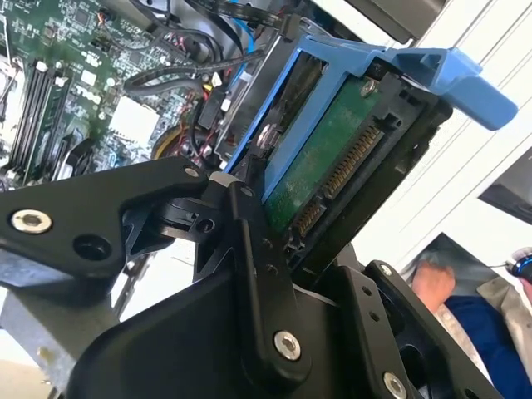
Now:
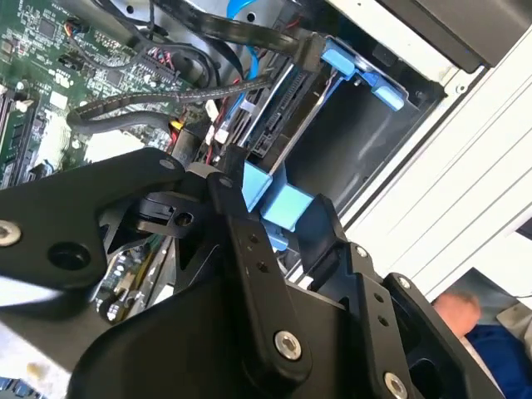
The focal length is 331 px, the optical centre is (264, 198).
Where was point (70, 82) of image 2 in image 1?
[98, 62]
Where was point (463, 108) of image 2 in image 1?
hidden
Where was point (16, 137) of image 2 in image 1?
[53, 108]
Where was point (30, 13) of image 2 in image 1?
[68, 5]
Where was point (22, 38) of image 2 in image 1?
[61, 25]
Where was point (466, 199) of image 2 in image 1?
[434, 166]
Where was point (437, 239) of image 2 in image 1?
[411, 203]
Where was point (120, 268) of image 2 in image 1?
hidden
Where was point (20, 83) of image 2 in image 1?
[58, 63]
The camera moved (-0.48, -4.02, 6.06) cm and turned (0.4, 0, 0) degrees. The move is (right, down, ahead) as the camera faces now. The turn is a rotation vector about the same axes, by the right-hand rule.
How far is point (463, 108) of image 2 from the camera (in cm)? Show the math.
Same point in image 1: hidden, so can't triangulate
Estimated depth ≈ 32.0 cm
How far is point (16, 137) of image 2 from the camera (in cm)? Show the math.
Same point in image 1: (53, 108)
Lens distortion: small
Corrected for the turn = (53, 108) rotated by (-0.4, 0, 0) degrees = (53, 110)
Parallax in x = 53 − 16 = 37 px
Pixels from centre = 53 − 264 = -211 px
Depth = (focal length × move right − pixels from centre × move ahead) ÷ parallax = (331 × (-0.48) − (-211) × 6.06) ÷ 37 = (-158.88 − (-1278.66)) ÷ 37 = 1119.78 ÷ 37 = 30.3 cm
